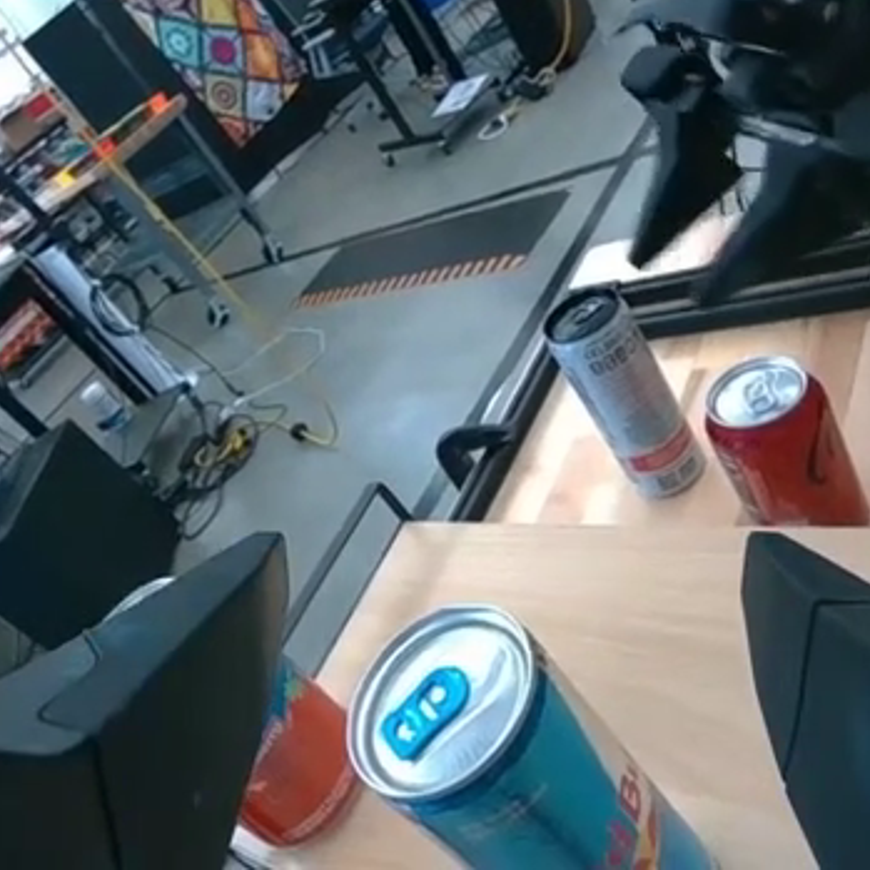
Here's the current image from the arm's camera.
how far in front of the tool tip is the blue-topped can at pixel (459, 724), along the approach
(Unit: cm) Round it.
~5cm.
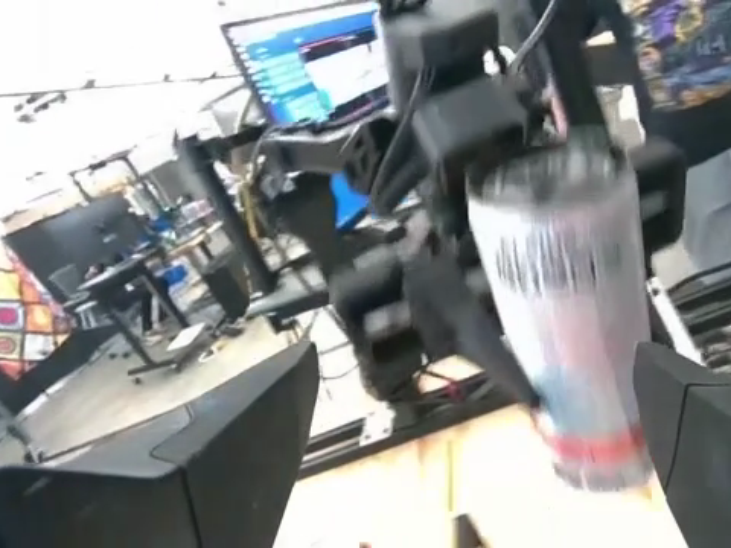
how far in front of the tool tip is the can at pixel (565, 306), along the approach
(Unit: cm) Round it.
~5cm.
